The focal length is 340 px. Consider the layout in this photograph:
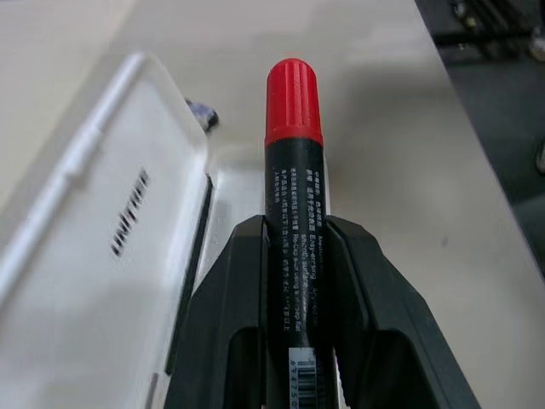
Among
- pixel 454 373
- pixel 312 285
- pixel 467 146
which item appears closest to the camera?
pixel 454 373

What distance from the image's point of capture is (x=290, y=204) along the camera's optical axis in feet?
0.288

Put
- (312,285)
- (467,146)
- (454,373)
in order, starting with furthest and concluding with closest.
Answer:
(467,146)
(312,285)
(454,373)

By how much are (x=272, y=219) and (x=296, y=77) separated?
0.051m

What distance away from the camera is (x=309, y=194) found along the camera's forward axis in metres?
0.090

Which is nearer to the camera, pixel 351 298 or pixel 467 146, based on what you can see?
pixel 351 298

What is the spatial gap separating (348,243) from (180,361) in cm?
4.1

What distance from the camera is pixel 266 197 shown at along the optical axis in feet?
0.312

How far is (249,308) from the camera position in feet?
0.197

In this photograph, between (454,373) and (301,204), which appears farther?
(301,204)

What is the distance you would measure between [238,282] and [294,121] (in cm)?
5.5

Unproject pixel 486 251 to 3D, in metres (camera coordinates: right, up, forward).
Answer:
(0.126, -0.027, 0.195)

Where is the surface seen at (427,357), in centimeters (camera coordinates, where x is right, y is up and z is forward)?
(2.7, -2.6, 5.7)

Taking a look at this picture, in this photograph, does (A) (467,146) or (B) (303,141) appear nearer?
(B) (303,141)

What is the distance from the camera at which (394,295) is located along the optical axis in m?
0.064

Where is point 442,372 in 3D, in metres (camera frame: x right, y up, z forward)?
(0.028, -0.028, 0.055)

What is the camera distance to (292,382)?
72 mm

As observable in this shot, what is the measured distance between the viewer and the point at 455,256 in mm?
196

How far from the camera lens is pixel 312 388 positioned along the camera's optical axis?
0.071 meters

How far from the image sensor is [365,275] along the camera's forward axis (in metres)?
0.066

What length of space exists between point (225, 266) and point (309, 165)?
0.040 meters

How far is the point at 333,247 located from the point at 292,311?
0.70 inches

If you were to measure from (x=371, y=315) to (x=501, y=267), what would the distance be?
170mm
